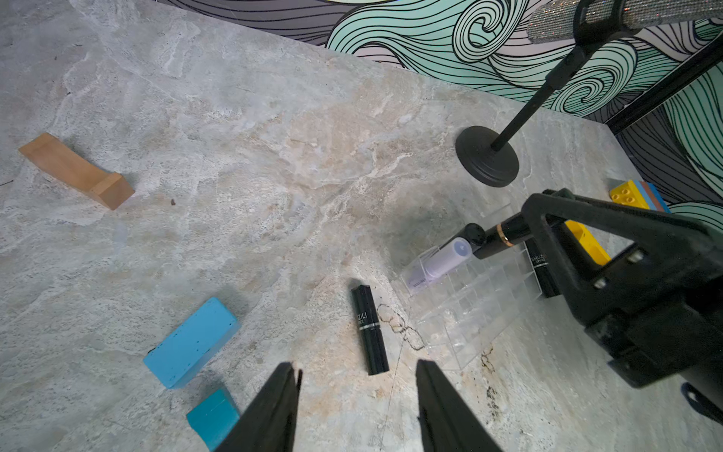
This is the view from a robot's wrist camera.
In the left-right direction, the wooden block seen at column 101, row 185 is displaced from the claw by 8.7 in left.
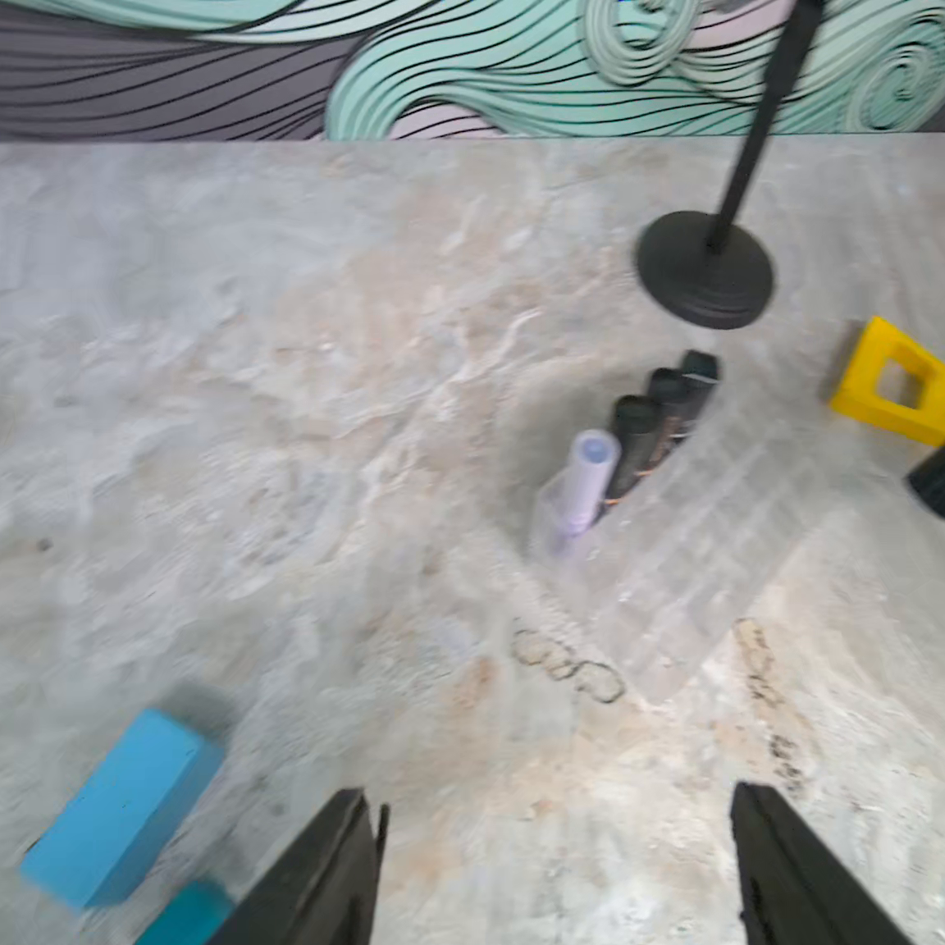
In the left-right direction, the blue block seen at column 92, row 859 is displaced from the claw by 6.4 in left.
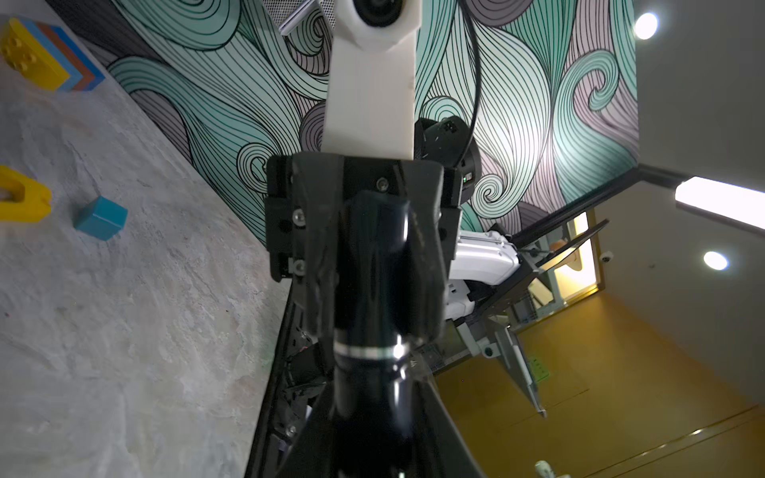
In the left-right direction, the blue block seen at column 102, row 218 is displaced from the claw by 11.7 in left.
